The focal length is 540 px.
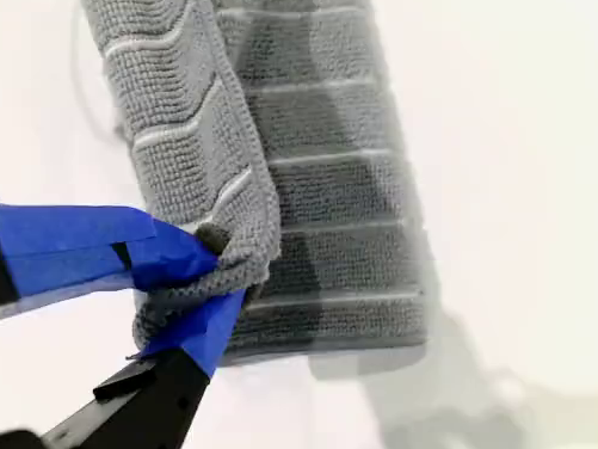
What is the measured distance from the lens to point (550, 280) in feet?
0.573

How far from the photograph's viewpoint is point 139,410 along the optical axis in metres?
0.086

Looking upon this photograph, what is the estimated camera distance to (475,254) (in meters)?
0.185

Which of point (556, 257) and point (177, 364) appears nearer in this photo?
point (177, 364)

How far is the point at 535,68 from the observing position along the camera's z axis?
168 millimetres

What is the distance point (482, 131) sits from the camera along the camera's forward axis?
0.179 meters

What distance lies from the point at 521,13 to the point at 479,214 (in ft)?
0.207

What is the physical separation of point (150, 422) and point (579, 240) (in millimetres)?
139

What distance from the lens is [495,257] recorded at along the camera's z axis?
182 millimetres

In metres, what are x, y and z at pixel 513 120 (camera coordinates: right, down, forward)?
(0.067, -0.033, 0.173)

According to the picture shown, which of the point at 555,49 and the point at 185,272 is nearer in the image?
the point at 185,272

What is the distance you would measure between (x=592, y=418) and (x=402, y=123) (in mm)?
111

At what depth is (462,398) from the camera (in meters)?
0.194

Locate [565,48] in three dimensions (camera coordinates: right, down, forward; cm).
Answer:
(7.8, -5.2, 16.3)

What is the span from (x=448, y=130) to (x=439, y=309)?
0.204 feet

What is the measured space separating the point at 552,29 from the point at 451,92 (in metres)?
0.033

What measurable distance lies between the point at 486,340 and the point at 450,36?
4.03 inches

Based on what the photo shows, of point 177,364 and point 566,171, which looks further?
point 566,171

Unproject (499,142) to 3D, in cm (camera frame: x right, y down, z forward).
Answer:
(6.4, -2.6, 17.6)

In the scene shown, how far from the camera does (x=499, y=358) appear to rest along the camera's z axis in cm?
18.6

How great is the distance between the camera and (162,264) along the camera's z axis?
0.352 feet
